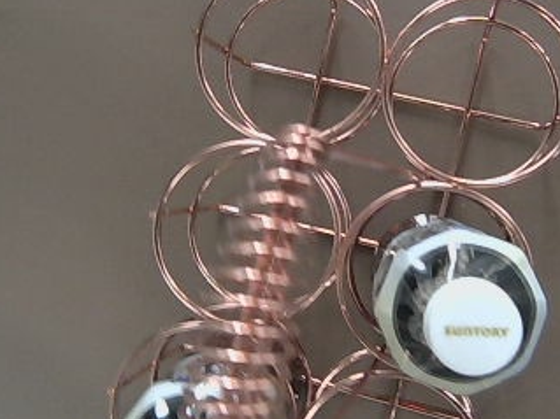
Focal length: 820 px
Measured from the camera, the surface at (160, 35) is 0.496 m away.
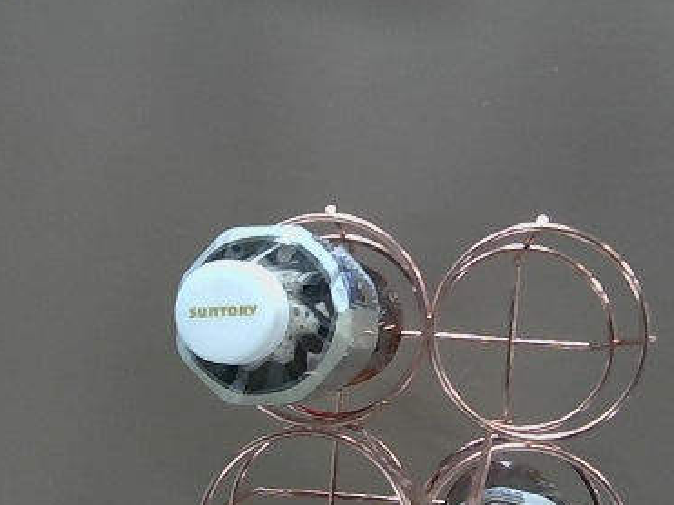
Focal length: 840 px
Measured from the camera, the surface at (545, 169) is 0.525 m away.
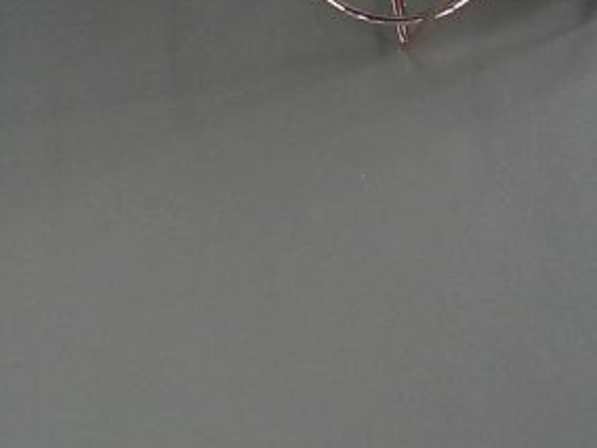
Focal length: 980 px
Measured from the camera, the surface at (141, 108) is 0.407 m away.
